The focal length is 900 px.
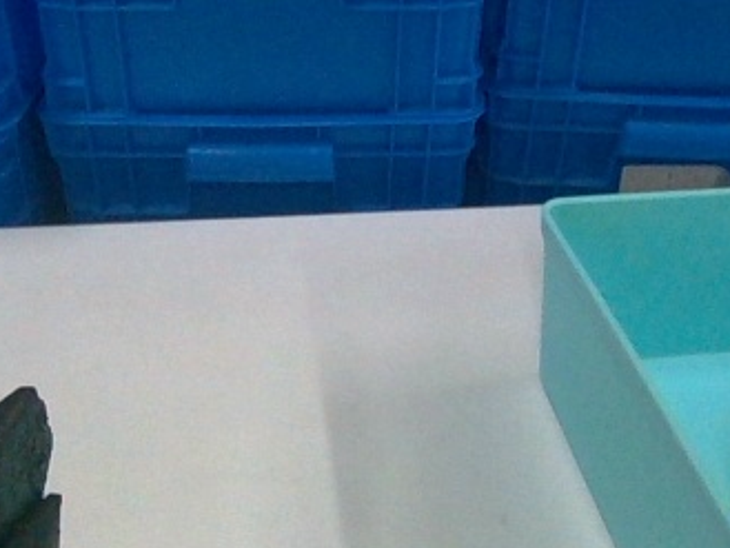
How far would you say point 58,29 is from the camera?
57.4 centimetres

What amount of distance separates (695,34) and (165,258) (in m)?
0.41

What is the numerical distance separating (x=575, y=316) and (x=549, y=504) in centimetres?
8.6

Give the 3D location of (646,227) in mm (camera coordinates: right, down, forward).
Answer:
(136, -23, 436)

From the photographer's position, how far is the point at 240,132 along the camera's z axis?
619 mm

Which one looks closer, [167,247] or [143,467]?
[143,467]

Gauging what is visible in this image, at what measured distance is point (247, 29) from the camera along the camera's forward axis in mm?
579

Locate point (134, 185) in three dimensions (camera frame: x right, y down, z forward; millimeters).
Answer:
(-167, -64, 645)

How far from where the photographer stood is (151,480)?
1.372 feet

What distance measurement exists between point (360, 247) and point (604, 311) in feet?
0.80

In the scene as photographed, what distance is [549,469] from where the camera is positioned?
42.6 centimetres

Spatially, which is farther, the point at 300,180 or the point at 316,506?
the point at 300,180

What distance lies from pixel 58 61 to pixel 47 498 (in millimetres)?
531

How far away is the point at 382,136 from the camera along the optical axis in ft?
2.07

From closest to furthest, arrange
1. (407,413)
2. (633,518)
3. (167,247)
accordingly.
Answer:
(633,518)
(407,413)
(167,247)

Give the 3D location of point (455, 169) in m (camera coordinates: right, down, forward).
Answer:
(0.066, -0.076, 0.654)

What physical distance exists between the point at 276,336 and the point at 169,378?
0.06 metres

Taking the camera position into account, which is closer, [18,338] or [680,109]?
[18,338]

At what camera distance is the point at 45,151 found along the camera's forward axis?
649 millimetres

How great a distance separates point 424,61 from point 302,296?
18.9 centimetres

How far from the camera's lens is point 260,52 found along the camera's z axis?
59.0cm

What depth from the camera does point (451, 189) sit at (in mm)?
663

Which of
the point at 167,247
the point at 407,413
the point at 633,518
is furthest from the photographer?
the point at 167,247
